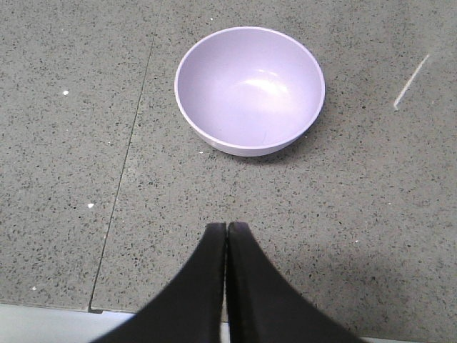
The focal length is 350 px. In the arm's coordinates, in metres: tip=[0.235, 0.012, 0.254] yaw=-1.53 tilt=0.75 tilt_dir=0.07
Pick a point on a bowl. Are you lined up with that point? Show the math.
Bowl: pixel (250, 90)
Going straight down, the gripper lands at: (228, 280)
Error right in the picture ≈ 0.020 m
Error up in the picture ≈ 0.185 m
Picture right, in the arm's axes = (cos(yaw), sin(yaw)) = (cos(-1.53), sin(-1.53)) = (0.041, -0.999)
Picture up, in the arm's axes = (-sin(yaw), cos(yaw)) = (0.999, 0.041)
Move = error right × picture right + error up × picture up = 0.020 × (0.041, -0.999) + 0.185 × (0.999, 0.041) = (0.186, -0.012) m
Target = tip + move = (0.235, 0.012) + (0.186, -0.012) = (0.421, 0.000) m
Distance to move = √(0.186² + (-0.012)²) = 0.186 m
Lined up (within 0.02 m)? 0.186 ≥ 0.02, so no
